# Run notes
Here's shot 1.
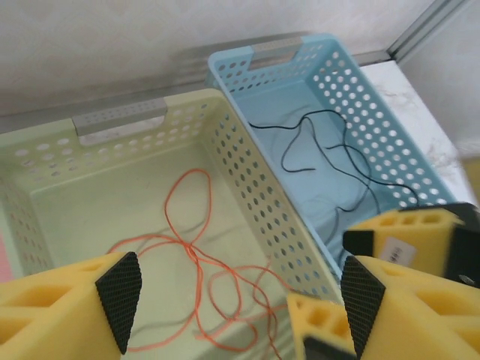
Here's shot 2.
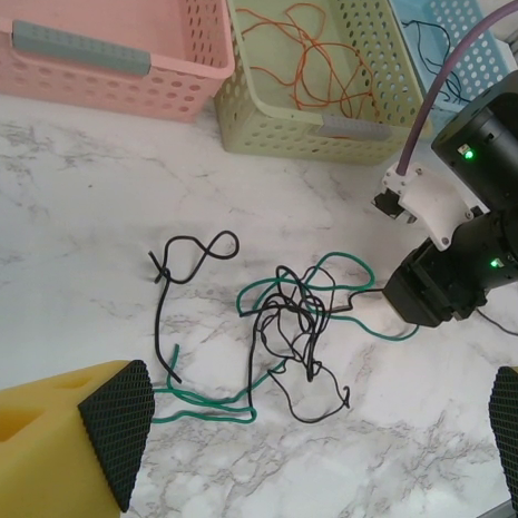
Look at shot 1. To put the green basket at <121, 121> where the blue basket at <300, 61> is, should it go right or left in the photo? right
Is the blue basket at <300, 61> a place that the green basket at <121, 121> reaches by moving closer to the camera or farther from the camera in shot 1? farther
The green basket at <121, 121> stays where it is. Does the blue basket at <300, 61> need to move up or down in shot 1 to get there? down
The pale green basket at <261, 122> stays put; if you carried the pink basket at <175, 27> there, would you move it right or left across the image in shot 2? right
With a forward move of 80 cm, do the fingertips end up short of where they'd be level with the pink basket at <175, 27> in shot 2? no
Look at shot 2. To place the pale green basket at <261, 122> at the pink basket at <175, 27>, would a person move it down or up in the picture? up
